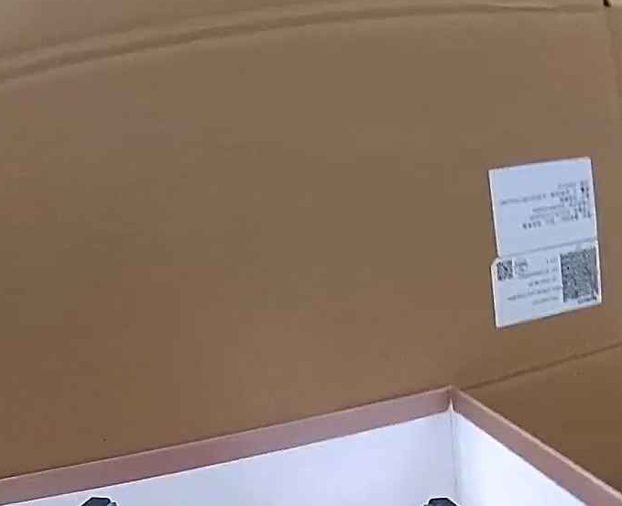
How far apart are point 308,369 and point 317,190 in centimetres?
9.5

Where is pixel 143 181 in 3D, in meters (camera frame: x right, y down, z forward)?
(-0.082, -0.036, 0.332)

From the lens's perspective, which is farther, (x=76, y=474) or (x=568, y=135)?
(x=568, y=135)

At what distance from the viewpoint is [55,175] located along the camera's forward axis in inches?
12.62

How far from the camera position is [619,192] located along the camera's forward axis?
404 mm

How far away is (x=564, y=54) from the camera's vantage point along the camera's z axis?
38.5cm

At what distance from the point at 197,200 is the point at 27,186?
0.281 feet

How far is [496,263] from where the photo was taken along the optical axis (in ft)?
1.262

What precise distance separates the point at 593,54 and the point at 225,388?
29.8cm

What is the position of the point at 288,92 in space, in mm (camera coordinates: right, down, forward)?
(-11, -83, 345)

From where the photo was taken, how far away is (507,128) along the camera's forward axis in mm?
378

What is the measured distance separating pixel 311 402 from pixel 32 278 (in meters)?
0.161

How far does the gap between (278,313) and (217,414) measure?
6.3 cm

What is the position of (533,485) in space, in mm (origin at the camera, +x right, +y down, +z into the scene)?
(104, 104, 291)

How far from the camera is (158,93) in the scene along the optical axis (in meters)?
0.330

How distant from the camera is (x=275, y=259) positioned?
13.88 inches

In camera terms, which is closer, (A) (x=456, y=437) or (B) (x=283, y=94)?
(B) (x=283, y=94)

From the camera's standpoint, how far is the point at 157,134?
0.331 metres

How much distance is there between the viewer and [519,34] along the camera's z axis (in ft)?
1.233

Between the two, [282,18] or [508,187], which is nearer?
[282,18]

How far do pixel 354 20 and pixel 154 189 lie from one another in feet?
0.451
